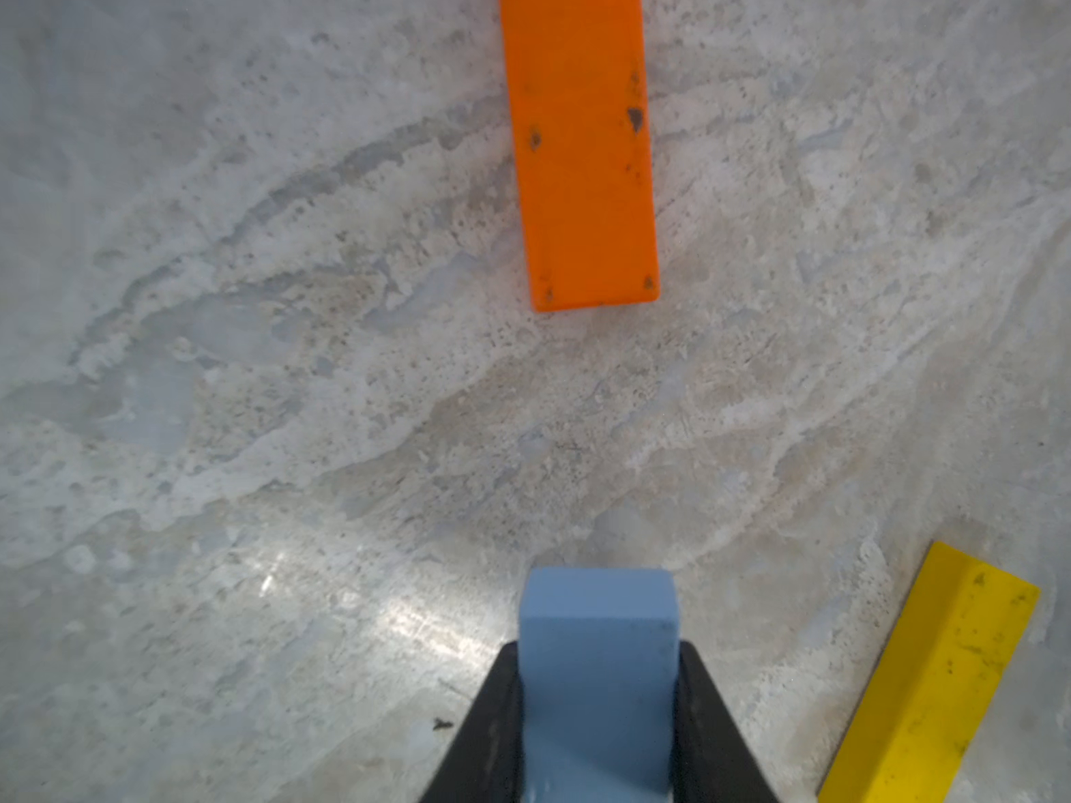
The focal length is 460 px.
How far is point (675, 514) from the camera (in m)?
0.127
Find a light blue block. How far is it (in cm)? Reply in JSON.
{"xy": [597, 665], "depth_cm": 8.2}
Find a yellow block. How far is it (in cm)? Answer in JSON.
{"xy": [935, 681], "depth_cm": 13.5}
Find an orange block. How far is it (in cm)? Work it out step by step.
Location: (583, 148)
Endpoints: (514, 149), (650, 140)
Size in the image = sqrt((650 - 514)^2 + (149 - 140)^2) = 136 px
Actual size: about 2.9 cm
Distance from the camera = focal length * actual size / size in the image = 460 * 2.9 / 136 = 9.8 cm
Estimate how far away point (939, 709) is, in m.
0.137
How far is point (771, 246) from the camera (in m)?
0.122
